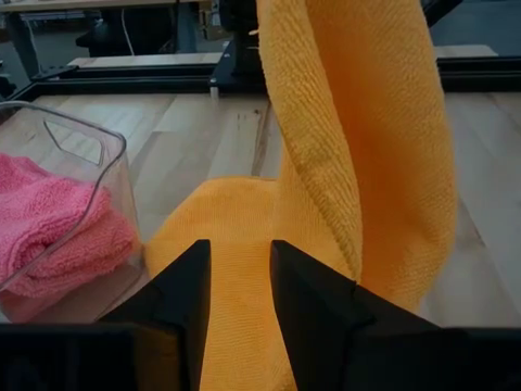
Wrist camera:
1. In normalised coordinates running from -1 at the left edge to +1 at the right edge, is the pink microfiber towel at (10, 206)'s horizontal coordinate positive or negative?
negative
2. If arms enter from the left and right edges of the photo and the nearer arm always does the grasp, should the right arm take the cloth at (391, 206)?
yes
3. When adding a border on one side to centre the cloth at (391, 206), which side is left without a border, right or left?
left
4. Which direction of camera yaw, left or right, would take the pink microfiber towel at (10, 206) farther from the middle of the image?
right
